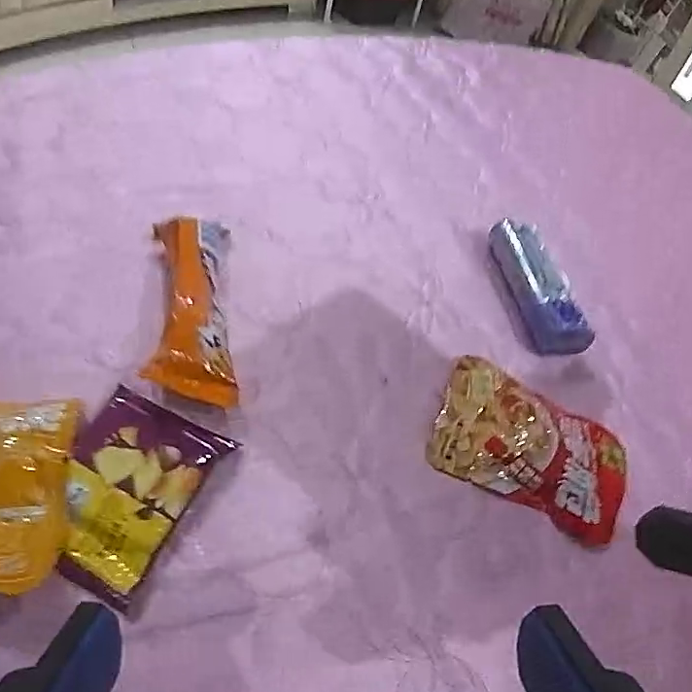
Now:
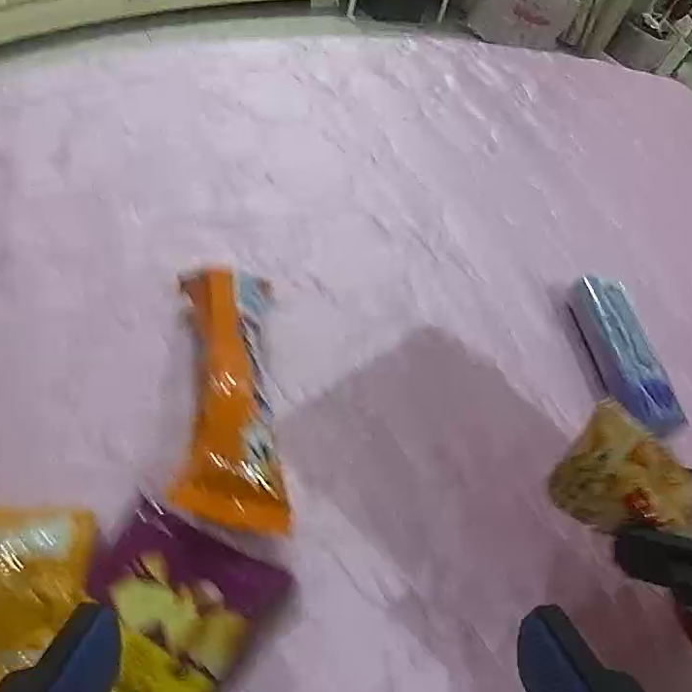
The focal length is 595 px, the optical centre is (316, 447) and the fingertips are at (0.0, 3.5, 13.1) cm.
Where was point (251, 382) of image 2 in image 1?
[208, 296]
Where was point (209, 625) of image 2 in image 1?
[170, 477]
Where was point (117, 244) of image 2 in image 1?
[105, 208]
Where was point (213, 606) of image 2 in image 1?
[174, 463]
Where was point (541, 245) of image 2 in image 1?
[468, 202]
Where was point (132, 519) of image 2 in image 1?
[112, 403]
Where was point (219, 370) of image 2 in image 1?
[183, 288]
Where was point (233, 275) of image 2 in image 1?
[197, 222]
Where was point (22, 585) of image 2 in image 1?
[22, 454]
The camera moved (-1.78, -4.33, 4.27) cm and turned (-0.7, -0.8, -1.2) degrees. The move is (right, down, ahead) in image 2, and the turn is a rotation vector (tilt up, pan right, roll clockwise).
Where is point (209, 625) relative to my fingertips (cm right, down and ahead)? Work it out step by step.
Same point in image 1: (170, 477)
Lens distortion: small
With the camera's turn undone = (170, 477) rotated by (0.7, 0.8, 1.2) degrees = (178, 467)
Shift in y = 467 - 625 = -158 px
Pixels from centre = 467 - 447 = 20 px
Depth = (focal length * move down - pixels from centre * move ahead) / shift = (595 * (-4.33) - 20 * 4.27) / (-158) = (-2576.35 - 85.4) / (-158) = -2661.75 / (-158) = 16.8 cm
Right of the camera ≈ -3.2 cm
Down from the camera ≈ 5.3 cm
Offset = (right, down, depth) - fingertips = (-3.2, 5.3, 16.8) - (0.0, 3.5, 13.1) = (-3.2, 1.8, 3.7) cm
Between the fingers? no
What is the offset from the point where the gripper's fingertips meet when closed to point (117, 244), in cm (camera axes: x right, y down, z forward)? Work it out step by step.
Same point in image 1: (105, 208)
Lens distortion: too large to triangulate
Depth by eye ≈ 23.6 cm
Right of the camera ≈ -8.6 cm
Down from the camera ≈ -8.7 cm
Offset = (right, down, depth) - fingertips = (-8.6, -8.7, 23.6) - (0.0, 3.5, 13.1) = (-8.6, -12.2, 10.5) cm
Between the fingers? no
